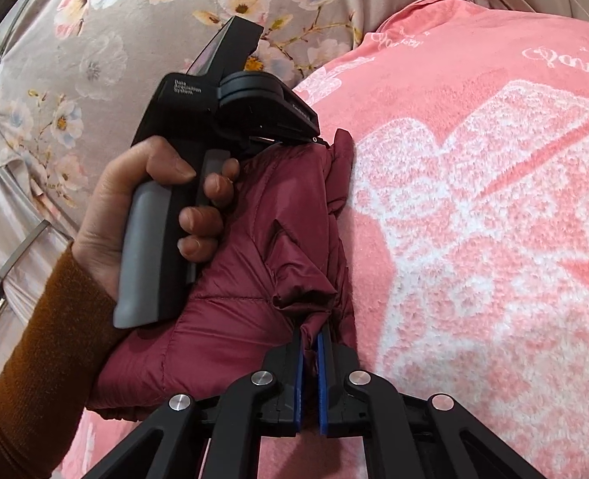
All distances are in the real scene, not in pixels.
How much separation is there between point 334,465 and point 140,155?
0.174m

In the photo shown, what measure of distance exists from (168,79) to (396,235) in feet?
0.483

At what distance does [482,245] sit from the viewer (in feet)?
0.302

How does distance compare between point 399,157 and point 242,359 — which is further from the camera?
point 399,157

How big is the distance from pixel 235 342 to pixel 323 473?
70 mm

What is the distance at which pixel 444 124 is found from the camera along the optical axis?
0.536 ft

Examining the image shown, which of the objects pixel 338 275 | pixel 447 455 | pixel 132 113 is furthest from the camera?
pixel 132 113

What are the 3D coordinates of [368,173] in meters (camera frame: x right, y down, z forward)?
(0.055, -0.050, 0.189)

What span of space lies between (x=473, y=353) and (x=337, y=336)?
5.9 centimetres

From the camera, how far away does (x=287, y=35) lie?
597mm

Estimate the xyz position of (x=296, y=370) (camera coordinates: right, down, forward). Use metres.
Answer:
(0.000, 0.044, 0.082)

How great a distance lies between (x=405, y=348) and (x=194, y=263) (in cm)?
11.6

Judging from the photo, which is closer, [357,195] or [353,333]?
[353,333]

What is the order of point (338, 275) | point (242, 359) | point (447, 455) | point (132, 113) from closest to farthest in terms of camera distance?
point (447, 455) → point (242, 359) → point (338, 275) → point (132, 113)

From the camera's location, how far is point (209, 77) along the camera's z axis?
0.416ft

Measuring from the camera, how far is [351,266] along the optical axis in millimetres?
141

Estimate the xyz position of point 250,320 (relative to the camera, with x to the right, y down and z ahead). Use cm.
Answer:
(-2.1, 3.7, 11.8)

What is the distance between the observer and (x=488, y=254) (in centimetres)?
8.7

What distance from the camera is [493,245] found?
88mm

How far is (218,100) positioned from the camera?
0.424 ft

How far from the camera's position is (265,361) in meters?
0.088

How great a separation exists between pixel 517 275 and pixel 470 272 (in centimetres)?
2.0

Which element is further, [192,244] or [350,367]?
[192,244]
